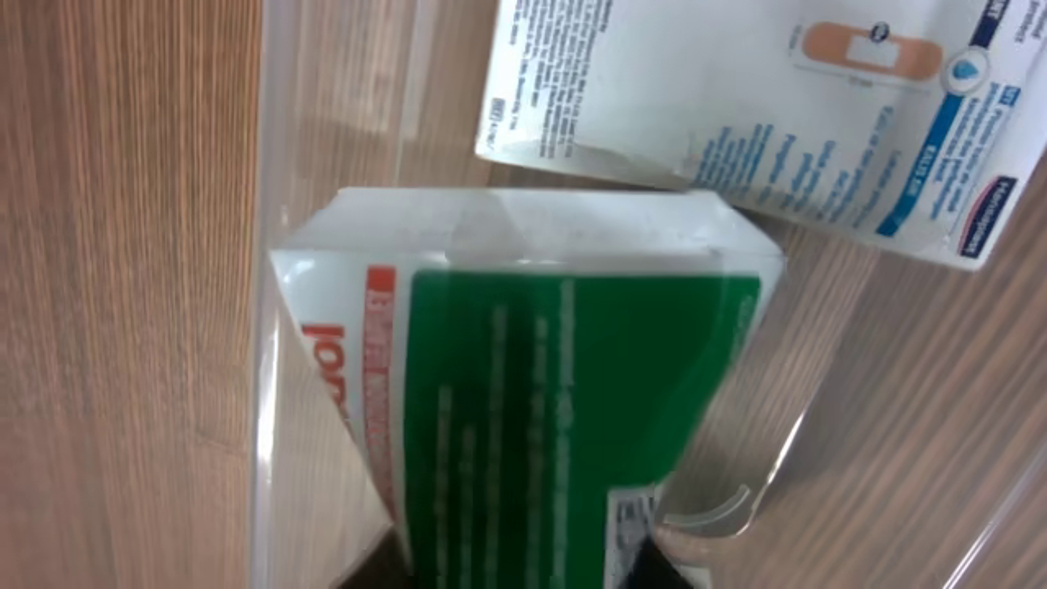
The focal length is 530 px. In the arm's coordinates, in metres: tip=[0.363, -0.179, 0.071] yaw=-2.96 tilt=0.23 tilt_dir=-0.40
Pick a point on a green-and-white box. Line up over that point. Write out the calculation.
Green-and-white box: pixel (540, 408)
Going straight down, the gripper lands at: (573, 320)
Offset right in the picture ~ 0.007 m (measured in the arm's xy plane; from this camera angle, the point appears left of the landing spot)
Offset up in the picture ~ 0.029 m (measured in the arm's xy plane; from this camera angle, the point appears below the landing spot)
Picture right, in the arm's axes = (cos(yaw), sin(yaw)) = (cos(-2.96), sin(-2.96)) = (-0.984, -0.181)
Picture up, in the arm's axes = (-sin(yaw), cos(yaw)) = (0.181, -0.984)
Move = offset right * picture right + offset up * picture up = 0.007 * (-0.984, -0.181) + 0.029 * (0.181, -0.984) = (-0.002, -0.030) m
New position = tip + move = (0.363, -0.179) + (-0.002, -0.030) = (0.361, -0.209) m
Length of the move = sqrt((-0.002)**2 + (-0.030)**2) = 0.030 m
Lined up before the move (within 0.02 m)? 0.030 >= 0.02, so no
